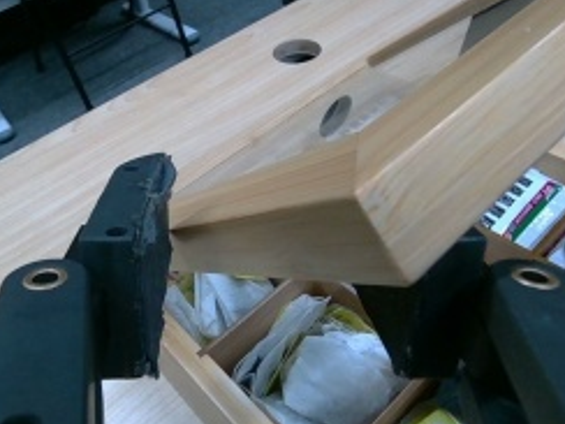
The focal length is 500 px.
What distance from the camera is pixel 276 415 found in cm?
21.5

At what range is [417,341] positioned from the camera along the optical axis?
0.090m

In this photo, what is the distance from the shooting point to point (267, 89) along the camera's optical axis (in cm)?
48.0

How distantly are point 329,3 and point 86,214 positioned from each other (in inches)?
15.14

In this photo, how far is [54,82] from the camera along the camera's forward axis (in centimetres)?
182.4

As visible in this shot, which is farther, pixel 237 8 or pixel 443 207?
pixel 237 8

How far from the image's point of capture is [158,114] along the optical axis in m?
0.467

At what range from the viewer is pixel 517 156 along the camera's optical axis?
0.263ft

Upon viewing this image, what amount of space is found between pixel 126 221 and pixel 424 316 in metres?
0.053

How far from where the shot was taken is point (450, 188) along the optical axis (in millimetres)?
74

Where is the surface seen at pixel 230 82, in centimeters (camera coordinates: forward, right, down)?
(49.4, -5.3, -12.8)

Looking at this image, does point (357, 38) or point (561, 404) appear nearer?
point (561, 404)

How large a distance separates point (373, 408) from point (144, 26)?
2140 millimetres

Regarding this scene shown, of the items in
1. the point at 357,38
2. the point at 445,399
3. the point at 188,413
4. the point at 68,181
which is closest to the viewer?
the point at 445,399

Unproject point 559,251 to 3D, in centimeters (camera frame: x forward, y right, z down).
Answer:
(24.5, 12.5, 1.8)

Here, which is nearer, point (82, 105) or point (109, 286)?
point (109, 286)

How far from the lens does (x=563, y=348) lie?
2.58 inches

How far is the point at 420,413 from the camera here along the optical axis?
207 millimetres

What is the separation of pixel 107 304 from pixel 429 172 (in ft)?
0.177

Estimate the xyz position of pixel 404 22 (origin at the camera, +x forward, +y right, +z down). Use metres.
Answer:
(0.548, 0.127, -0.202)

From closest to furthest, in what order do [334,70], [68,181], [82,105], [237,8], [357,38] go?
[68,181] < [334,70] < [357,38] < [82,105] < [237,8]

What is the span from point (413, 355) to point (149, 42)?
2.082 m

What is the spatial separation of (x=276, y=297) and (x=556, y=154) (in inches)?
6.77
